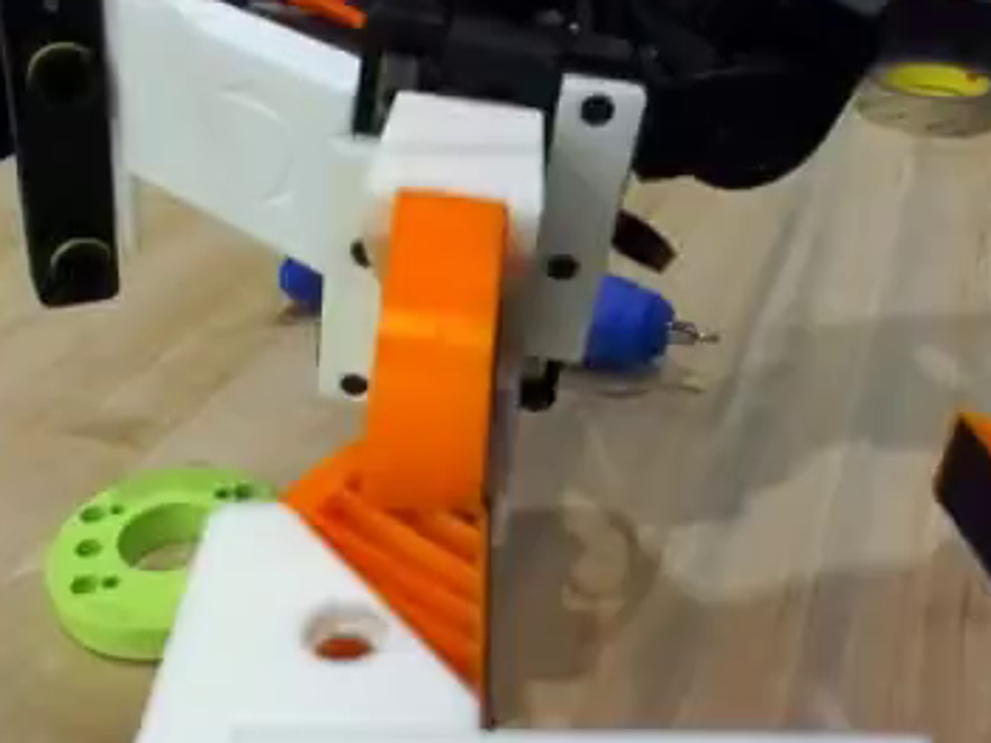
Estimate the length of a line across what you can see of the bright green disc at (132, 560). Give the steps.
Real span: about 8.4 cm
Opposite edges: (75, 642), (198, 467)
Span in the image = sqrt((198 - 75)^2 + (642 - 467)^2) = 214 px
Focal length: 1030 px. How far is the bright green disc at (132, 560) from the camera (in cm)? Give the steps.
Distance from the camera = focal length * real span / span in the image = 1030 * 8.4 / 214 = 40.4 cm
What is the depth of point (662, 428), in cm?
47.1
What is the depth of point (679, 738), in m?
0.127
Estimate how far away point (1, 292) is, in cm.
57.9
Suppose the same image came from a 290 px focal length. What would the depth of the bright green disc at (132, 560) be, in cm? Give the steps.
Distance from the camera = focal length * real span / span in the image = 290 * 8.4 / 214 = 11.4 cm
